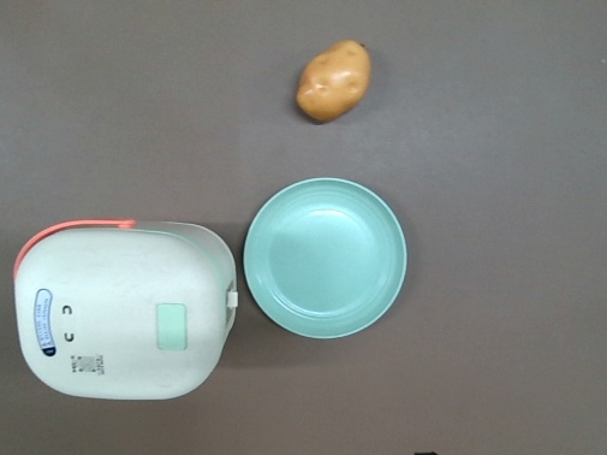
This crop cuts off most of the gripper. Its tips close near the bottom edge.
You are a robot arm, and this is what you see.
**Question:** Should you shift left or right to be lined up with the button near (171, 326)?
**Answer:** left

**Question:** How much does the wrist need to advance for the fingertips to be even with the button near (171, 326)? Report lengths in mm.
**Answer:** about 260 millimeters

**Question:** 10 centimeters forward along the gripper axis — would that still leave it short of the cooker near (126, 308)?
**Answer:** yes

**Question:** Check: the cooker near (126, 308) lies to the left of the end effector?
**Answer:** yes

